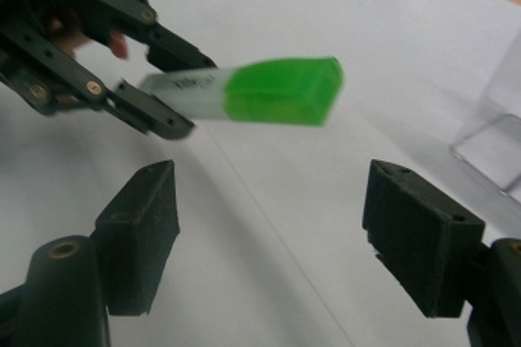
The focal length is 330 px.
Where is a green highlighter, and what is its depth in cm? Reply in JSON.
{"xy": [280, 91], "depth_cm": 10.8}
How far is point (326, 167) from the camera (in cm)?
22.7
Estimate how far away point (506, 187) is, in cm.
19.8
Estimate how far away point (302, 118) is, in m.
0.110
